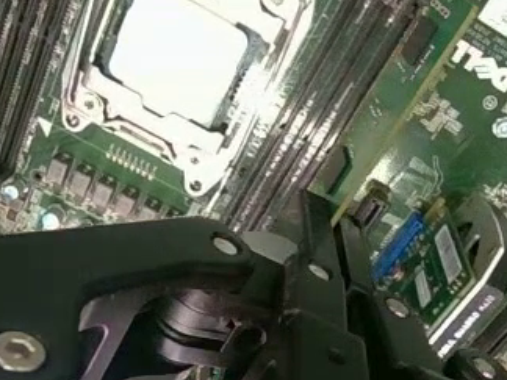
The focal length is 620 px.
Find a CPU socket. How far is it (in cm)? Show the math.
Position in the image: (179, 49)
Endpoints: (82, 18), (281, 85)
Apparent size = sqrt((281 - 82)^2 + (85 - 18)^2) = 210 px
Actual size: about 7.7 cm
Depth = focal length * actual size / apparent size = 620 * 7.7 / 210 = 22.7 cm
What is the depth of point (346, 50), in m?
0.23
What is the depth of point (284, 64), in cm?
22.9
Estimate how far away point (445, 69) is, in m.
0.23
